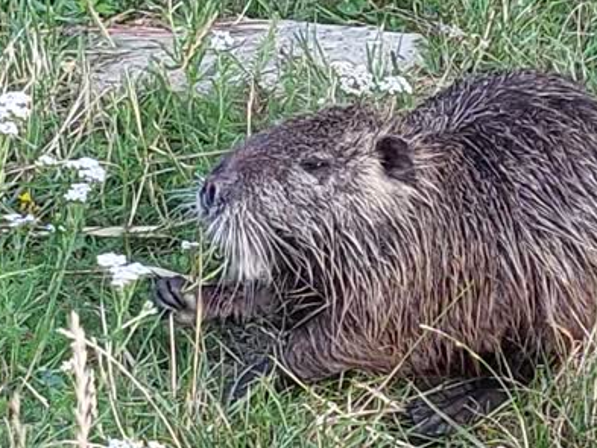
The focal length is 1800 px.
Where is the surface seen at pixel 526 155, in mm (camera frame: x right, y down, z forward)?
(425, -127, 3362)

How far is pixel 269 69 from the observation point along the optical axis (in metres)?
4.27

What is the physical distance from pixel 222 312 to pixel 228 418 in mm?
423

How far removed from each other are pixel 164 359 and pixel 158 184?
603 millimetres

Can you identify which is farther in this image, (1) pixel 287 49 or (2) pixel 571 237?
(1) pixel 287 49

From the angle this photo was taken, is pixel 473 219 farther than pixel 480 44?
No

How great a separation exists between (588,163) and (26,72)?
1311 mm

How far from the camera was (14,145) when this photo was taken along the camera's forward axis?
3743mm

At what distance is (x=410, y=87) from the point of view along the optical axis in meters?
4.03

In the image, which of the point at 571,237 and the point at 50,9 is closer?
the point at 571,237

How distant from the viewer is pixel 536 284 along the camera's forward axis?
3299 mm

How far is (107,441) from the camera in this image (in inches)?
113

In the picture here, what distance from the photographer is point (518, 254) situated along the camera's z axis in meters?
3.30

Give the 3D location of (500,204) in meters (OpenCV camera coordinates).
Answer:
(0.37, -0.04, 3.33)

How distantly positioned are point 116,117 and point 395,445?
1104mm

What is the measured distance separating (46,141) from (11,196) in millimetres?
197

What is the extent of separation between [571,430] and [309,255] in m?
0.56

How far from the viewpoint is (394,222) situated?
326 cm

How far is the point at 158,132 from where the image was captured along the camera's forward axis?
12.5 feet

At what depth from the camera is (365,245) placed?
3.24 m

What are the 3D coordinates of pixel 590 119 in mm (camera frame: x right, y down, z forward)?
(556, -200, 3438)
